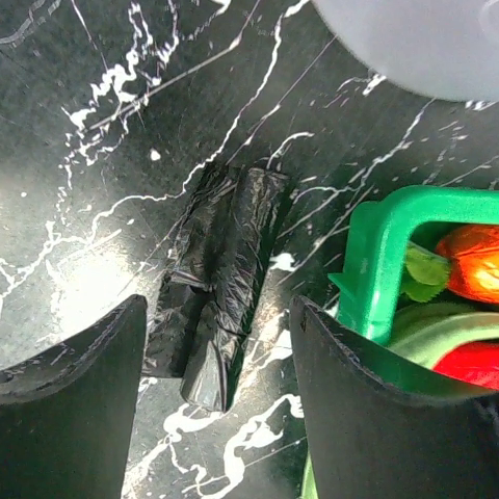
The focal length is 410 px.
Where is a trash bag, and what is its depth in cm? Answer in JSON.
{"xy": [258, 200], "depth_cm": 18.4}
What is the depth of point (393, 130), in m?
0.20
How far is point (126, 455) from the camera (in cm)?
11.6
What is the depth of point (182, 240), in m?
0.20
